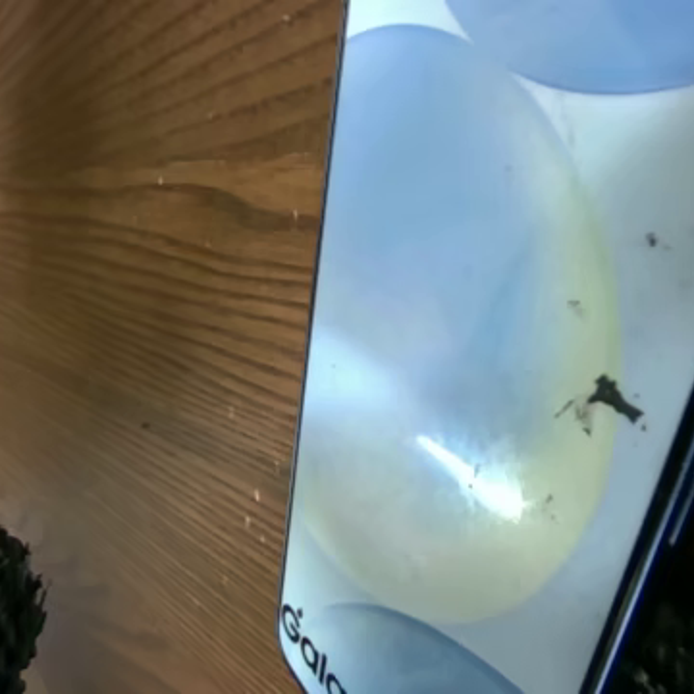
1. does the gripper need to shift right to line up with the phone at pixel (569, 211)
yes
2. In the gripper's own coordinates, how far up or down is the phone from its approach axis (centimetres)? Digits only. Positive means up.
5.3
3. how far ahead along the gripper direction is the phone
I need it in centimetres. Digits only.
1.1
